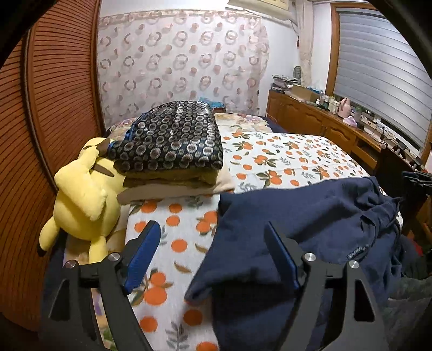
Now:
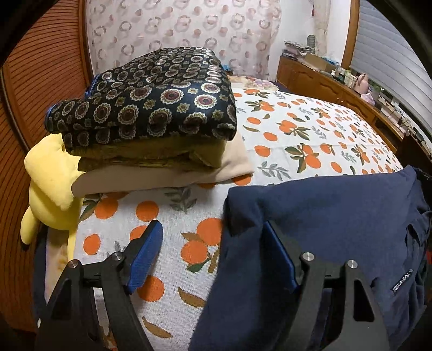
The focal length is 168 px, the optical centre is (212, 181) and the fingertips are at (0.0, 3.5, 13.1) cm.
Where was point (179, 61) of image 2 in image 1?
[189, 119]
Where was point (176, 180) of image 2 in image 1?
[191, 192]
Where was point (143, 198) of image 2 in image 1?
[172, 201]
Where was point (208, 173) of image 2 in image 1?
[209, 188]
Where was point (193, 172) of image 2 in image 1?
[201, 187]
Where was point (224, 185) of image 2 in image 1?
[218, 194]
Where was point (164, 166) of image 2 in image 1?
[184, 184]
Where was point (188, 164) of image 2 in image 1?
[197, 183]
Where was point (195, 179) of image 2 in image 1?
[202, 191]
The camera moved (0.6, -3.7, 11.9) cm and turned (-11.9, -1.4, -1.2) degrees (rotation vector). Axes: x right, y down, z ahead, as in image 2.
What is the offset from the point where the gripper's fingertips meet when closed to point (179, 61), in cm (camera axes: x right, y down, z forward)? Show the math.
Match in image 1: (189, 119)
Lens distortion: too large to triangulate
Depth by eye ≈ 16.4 cm
Right of the camera ≈ -4.0 cm
Down from the camera ≈ -14.8 cm
Offset = (right, down, depth) − fingertips = (-4.0, -14.8, 16.4) − (0.0, 3.5, 13.1) = (-4.0, -18.3, 3.3) cm
If I closed now, would that point be between the fingertips? no
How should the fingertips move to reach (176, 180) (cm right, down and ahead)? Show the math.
Match in image 1: (191, 192)
Lens distortion: small
Without the rotation = (191, 192) rotated by (11.9, 1.4, 1.2) degrees = (195, 157)
Shift in y = 157 − 180 = -23 px
Pixels from centre = 157 − 181 = -24 px
Depth = (focal length × move down − pixels from centre × move ahead) / shift = (168 × (-3.7) − (-24) × 11.9) / (-23) = (-621.6 − (-285.6)) / (-23) = -336 / (-23) = 14.6 cm
Right of the camera = (x − centre x) × depth / focal length = (176 − 212) × 14.6 / 168 = -3.1 cm
Down from the camera = (y − centre y) × depth / focal length = (180 − 181) × 14.6 / 168 = -0.1 cm
Offset = (right, down, depth) − fingertips = (-3.1, -0.1, 14.6) − (0.0, 3.5, 13.1) = (-3.1, -3.6, 1.5) cm
If I closed now, would that point be between the fingertips? no
